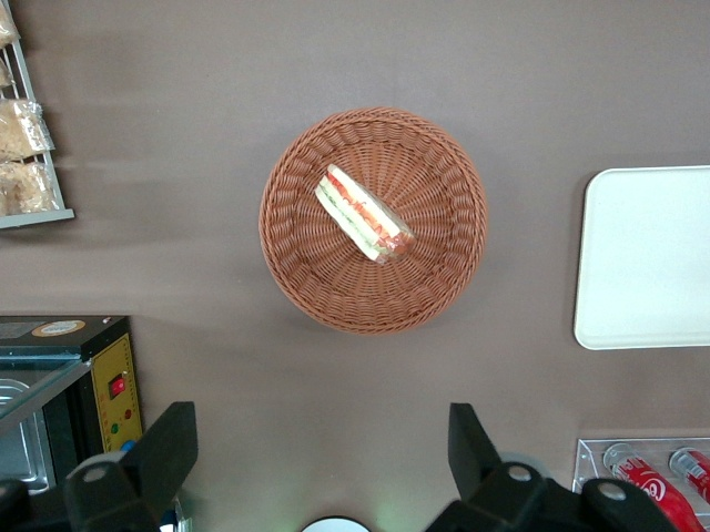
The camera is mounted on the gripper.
Query: What is the depth value of the basket near (444, 278)? A rough figure will do.
Result: 23 inches.
Query: What is the depth separation between the sandwich near (364, 213) and the spot at pixel (588, 247), the farther of the two? A rough figure will do.
Result: 4 inches.
Query: Estimate depth: the counter near (222, 112). A rough figure will do.
Result: 23 inches.
Query: Who's closer to the camera, the spot at pixel (285, 73) or the spot at pixel (444, 454)?
Result: The spot at pixel (285, 73).
Query: depth of the spot at pixel (211, 479)
A rough figure will do.
Result: 28 inches.
Query: Check: the bare tray near (649, 262) nearer than 10 inches to camera?
Result: No.
Query: Camera distance of the spot at pixel (70, 374)? A rough figure will do.
Result: 20 inches.
Query: distance from camera to the spot at pixel (240, 73)? A rough figure will do.
Result: 22 inches.
